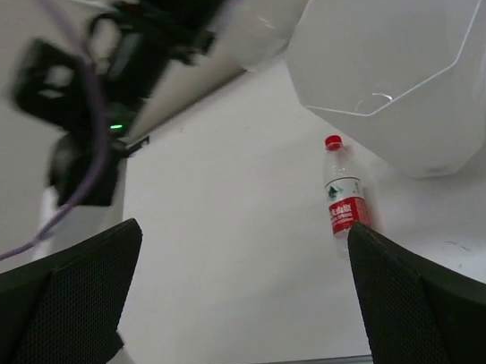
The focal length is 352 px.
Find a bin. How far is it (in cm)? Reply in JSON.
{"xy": [411, 75], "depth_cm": 52.8}
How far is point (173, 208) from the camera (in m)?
0.951
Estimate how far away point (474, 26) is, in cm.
31.0
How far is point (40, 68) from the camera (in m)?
0.316
